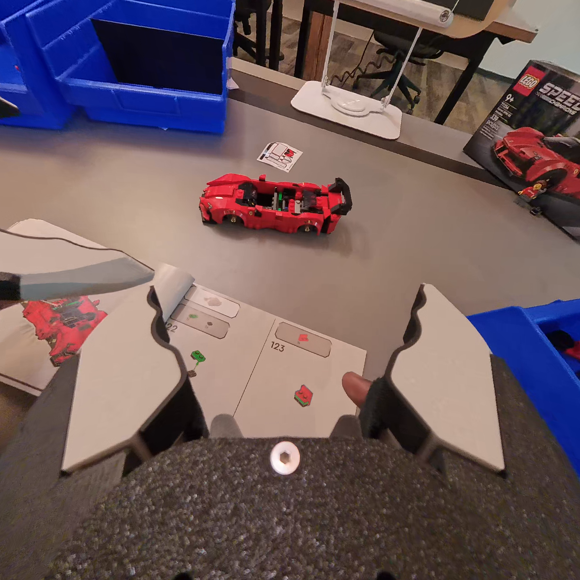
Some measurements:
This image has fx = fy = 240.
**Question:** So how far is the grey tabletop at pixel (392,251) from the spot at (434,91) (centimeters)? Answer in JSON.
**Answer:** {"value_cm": 351.1}

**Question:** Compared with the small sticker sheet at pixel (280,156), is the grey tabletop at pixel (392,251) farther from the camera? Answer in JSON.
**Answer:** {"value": false}

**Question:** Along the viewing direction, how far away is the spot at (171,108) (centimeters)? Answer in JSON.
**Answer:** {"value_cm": 33.1}

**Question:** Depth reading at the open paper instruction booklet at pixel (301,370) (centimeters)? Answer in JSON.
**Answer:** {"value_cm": 21.6}

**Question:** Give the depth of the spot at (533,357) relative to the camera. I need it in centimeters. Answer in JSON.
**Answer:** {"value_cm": 14.6}

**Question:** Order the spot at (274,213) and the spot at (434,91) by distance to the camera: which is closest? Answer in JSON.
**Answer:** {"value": "spot at (274,213)"}

